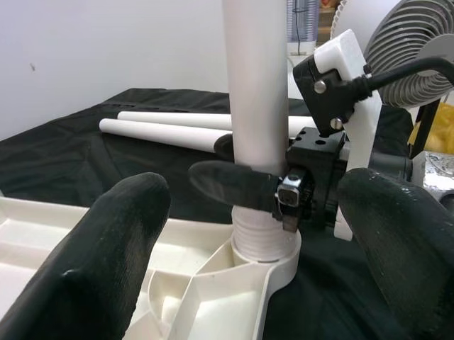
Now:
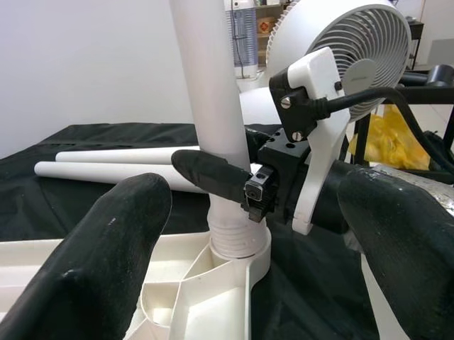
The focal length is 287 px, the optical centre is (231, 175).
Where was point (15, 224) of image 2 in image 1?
[82, 171]
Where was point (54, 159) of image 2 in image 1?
[116, 117]
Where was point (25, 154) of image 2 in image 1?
[91, 112]
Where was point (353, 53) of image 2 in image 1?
[431, 29]
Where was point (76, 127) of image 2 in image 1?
[135, 91]
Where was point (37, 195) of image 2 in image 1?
[100, 148]
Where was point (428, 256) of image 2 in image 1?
on the gripper
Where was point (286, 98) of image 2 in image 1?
moved
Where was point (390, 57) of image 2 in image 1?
out of view
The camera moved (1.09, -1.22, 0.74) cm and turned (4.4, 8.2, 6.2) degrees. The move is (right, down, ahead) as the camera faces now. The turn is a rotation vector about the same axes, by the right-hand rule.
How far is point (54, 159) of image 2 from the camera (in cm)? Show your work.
Match in image 1: (116, 117)
Lens distortion: small
Corrected for the turn = (116, 117) rotated by (-4.4, -8.2, -6.2) degrees = (62, 152)
Disparity in x = 62 − 54 = 8 px, too small to triangulate
Estimated depth ≈ 53.1 cm
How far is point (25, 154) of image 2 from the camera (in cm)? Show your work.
Match in image 1: (91, 112)
Lens distortion: small
Corrected for the turn = (91, 112) rotated by (-4.4, -8.2, -6.2) degrees = (33, 149)
Disparity in x = 33 − 25 = 8 px, too small to triangulate
Estimated depth ≈ 56.2 cm
